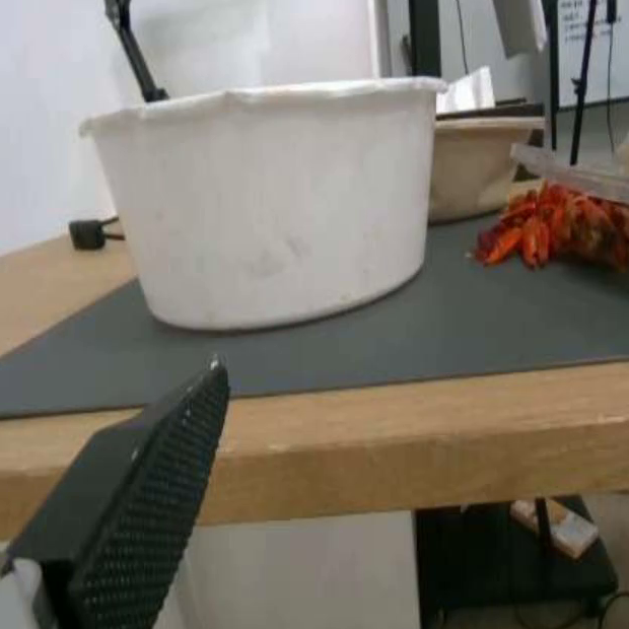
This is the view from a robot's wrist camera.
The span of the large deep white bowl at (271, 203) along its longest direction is 18.1 cm.
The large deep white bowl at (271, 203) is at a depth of 24.7 cm.
